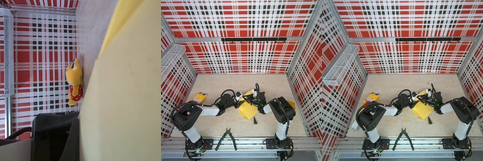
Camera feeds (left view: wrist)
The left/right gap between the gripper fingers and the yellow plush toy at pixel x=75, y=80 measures 1.1 cm left.
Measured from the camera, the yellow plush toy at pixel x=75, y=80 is 49.2 cm away.
